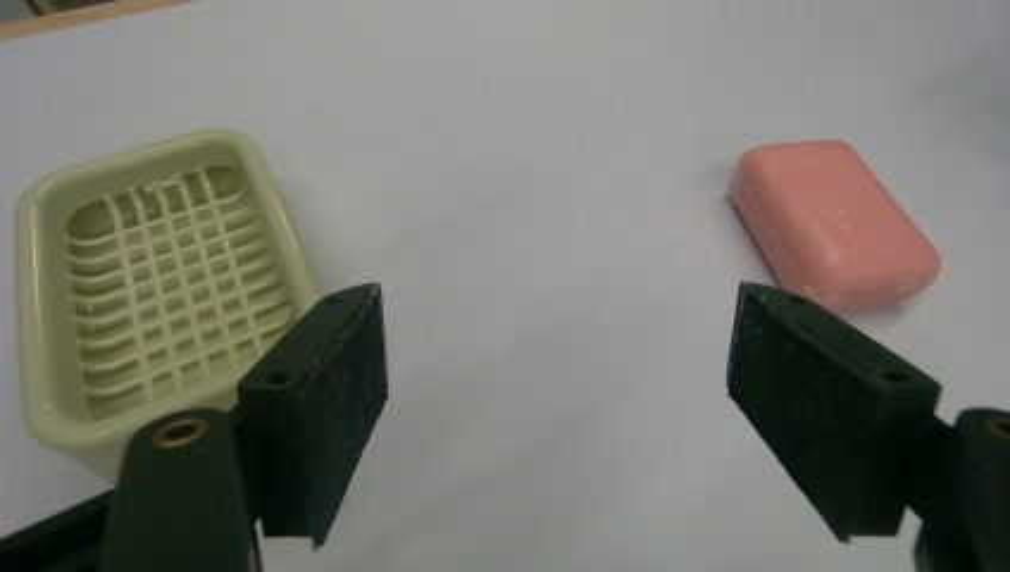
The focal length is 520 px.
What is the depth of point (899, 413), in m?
0.065
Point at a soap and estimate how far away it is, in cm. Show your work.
Position in the image: (830, 227)
Edge pixels: (757, 145), (889, 305)
Apparent size = √((889 - 757)² + (305 - 145)²) = 207 px
True size ≈ 8.3 cm
Distance = focal length · true size / apparent size = 520 · 8.3 / 207 = 20.9 cm
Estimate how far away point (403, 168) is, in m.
0.248
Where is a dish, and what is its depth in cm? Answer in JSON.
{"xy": [153, 287], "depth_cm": 18.6}
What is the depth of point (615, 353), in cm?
19.5
